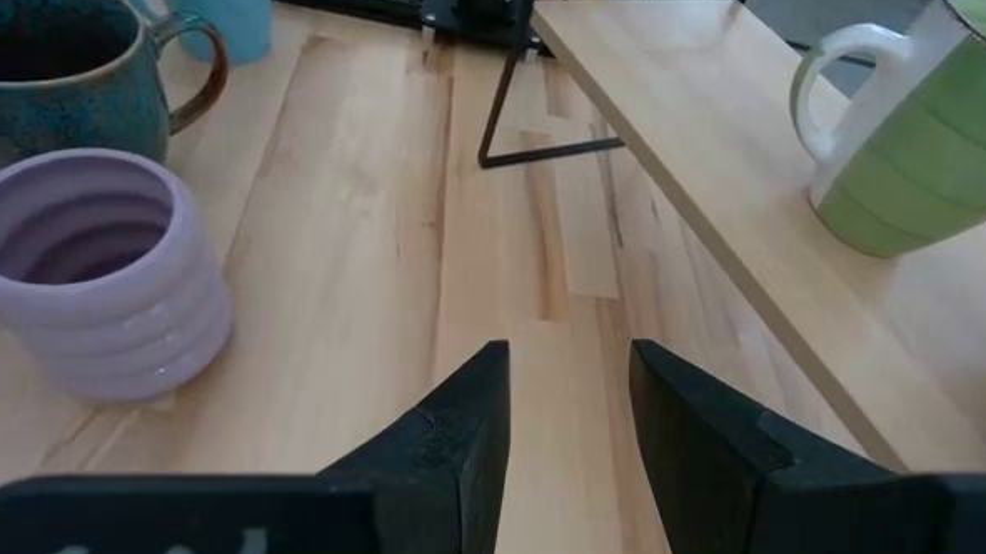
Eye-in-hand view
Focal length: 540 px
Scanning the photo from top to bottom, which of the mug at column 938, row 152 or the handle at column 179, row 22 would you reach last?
the mug
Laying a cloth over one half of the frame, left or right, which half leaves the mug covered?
right
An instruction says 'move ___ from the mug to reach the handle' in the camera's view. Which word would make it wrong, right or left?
right
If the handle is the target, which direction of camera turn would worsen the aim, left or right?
right
